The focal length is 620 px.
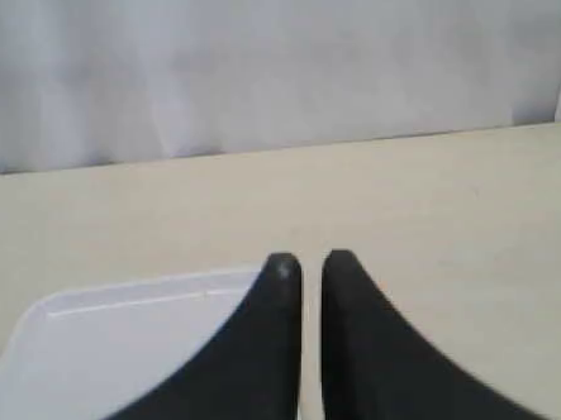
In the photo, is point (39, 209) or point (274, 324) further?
point (39, 209)

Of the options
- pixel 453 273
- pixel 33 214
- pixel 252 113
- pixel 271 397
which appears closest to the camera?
pixel 271 397

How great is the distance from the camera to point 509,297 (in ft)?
1.549

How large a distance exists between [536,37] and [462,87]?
96 millimetres

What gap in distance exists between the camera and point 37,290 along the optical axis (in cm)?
53.4

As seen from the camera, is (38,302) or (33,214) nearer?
(38,302)

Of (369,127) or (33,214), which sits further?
(369,127)

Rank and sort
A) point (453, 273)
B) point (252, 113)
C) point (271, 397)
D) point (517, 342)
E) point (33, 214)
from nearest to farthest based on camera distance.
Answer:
point (271, 397), point (517, 342), point (453, 273), point (33, 214), point (252, 113)

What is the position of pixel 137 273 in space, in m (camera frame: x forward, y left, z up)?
(0.541, 0.122, -0.054)

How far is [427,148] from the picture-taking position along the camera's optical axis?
2.334 ft

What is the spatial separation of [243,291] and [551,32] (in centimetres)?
46.1

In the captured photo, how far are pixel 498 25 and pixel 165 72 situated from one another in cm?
37.4

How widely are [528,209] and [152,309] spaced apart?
1.141 ft

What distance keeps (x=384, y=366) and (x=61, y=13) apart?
66.5cm

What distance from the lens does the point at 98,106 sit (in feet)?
2.331

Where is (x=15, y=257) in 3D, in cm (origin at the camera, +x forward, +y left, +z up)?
(58.3, 24.1, -4.2)

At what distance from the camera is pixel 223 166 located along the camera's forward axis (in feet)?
2.346

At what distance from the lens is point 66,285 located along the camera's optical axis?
21.17 inches

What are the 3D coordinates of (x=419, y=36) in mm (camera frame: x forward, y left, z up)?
(678, -155, 193)

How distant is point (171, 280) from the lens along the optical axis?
0.515 meters

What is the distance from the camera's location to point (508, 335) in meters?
0.438

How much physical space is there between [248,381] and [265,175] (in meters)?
0.617

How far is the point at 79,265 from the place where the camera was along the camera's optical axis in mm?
563
